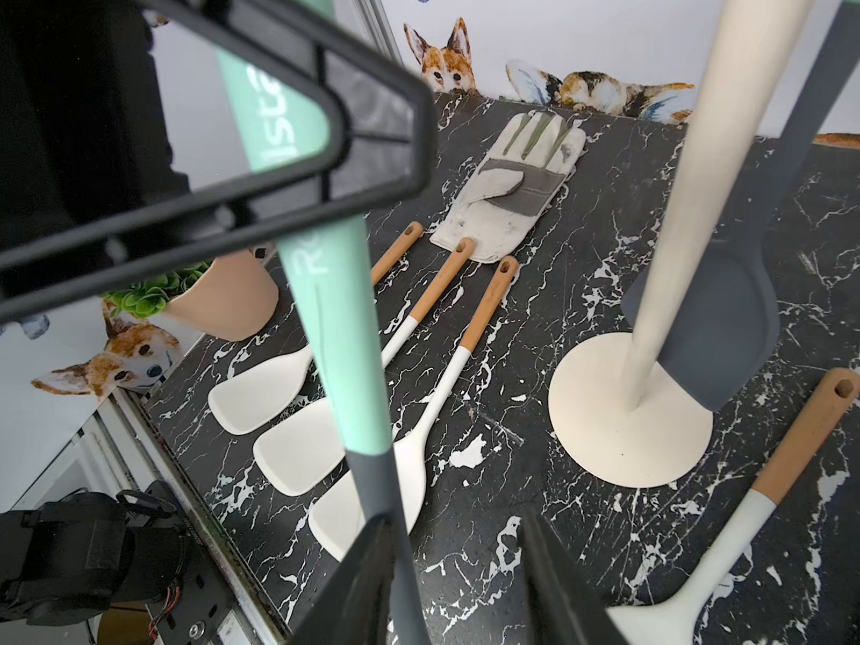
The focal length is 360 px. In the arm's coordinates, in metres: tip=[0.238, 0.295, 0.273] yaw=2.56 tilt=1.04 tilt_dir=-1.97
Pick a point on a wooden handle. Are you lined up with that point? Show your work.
Wooden handle: pixel (836, 393)
Where the gripper would land if lowered straight down: (547, 555)
Error right in the image ≈ 0.246 m
Error up in the image ≈ 0.109 m
Image right, in the arm's axes = (cos(yaw), sin(yaw)) = (cos(2.56), sin(2.56)) = (-0.836, 0.549)
Image up, in the arm's axes = (-sin(yaw), cos(yaw)) = (-0.549, -0.836)
Move = error right · image right + error up · image up = 0.246 · (-0.836, 0.549) + 0.109 · (-0.549, -0.836) = (-0.265, 0.044) m
New position = tip + move = (0.238, 0.295) + (-0.265, 0.044) = (-0.027, 0.339) m
Distance to move = √((-0.265)² + 0.044²) = 0.269 m
Lined up (within 0.02 m)? 0.269 ≥ 0.02, so no
